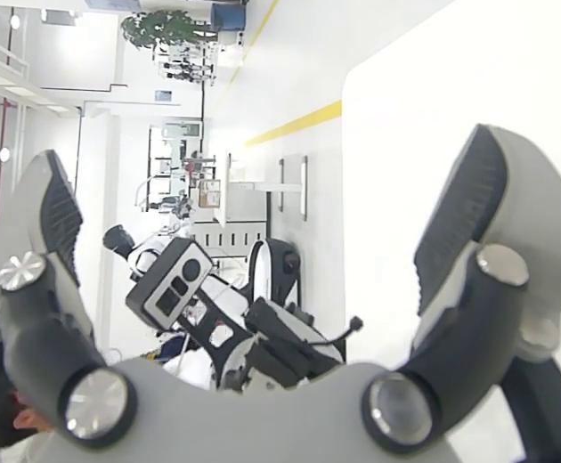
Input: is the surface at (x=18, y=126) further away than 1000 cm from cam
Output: No
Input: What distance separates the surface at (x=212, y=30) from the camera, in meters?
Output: 4.841
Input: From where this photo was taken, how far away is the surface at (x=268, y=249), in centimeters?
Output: 318.3
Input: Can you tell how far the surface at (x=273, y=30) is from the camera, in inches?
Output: 142.7
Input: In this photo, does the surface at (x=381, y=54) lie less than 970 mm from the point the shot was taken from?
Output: Yes
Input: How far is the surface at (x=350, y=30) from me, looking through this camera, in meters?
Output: 2.058
